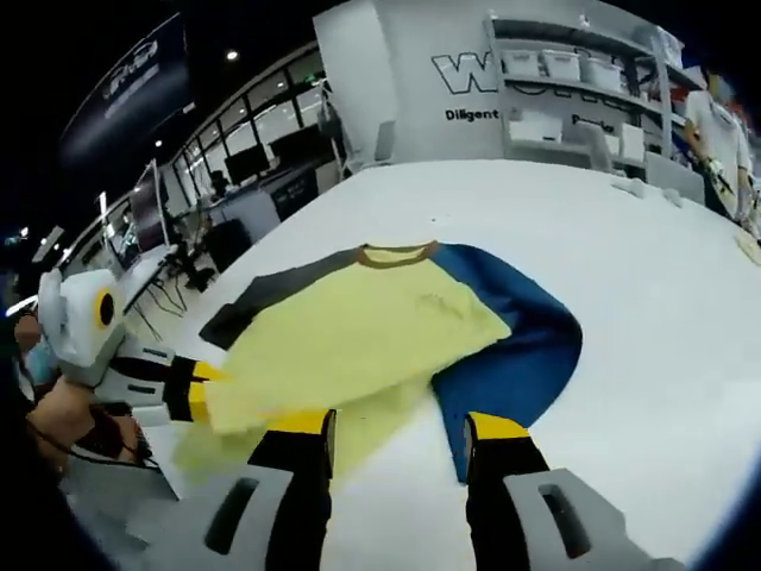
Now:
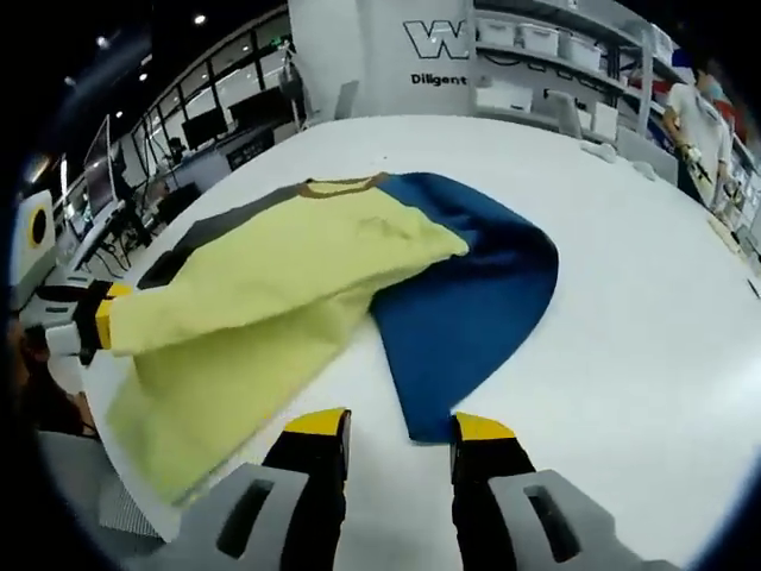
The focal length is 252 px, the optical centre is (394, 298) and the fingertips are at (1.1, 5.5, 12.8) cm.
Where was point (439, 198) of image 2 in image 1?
[485, 275]
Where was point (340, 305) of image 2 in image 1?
[404, 386]
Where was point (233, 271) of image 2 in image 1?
[304, 341]
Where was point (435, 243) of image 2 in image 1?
[484, 326]
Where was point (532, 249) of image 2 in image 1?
[561, 327]
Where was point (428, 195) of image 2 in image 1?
[476, 271]
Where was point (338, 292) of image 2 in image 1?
[402, 379]
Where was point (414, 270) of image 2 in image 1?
[467, 353]
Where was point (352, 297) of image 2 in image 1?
[414, 380]
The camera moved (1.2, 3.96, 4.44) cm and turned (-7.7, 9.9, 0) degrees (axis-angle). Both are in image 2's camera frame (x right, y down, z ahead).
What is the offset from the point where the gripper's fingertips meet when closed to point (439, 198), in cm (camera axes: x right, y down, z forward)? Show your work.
Same point in image 1: (485, 275)
Lens distortion: too large to triangulate
Depth by eye ≈ 24.4 cm
Right of the camera ≈ 4.7 cm
Down from the camera ≈ -10.4 cm
From the fingertips = (right, down, depth) − fingertips = (4.7, -10.4, 24.4) − (1.1, 5.5, 12.8) = (3.6, -15.9, 11.6) cm
If I closed now, would that point be between the fingertips? no
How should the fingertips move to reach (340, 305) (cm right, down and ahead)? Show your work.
Same point in image 1: (404, 386)
Lens distortion: too large to triangulate
Depth by eye ≈ 17.5 cm
Right of the camera = (x − centre x) × depth ÷ focal length = (340 − 394) × 17.5 ÷ 252 = -3.8 cm
Down from the camera = (y − centre y) × depth ÷ focal length = (305 − 298) × 17.5 ÷ 252 = 0.5 cm
From the fingertips = (right, down, depth) − fingertips = (-3.8, 0.5, 17.5) − (1.1, 5.5, 12.8) = (-4.9, -5.0, 4.7) cm
If I closed now, would that point be between the fingertips? no
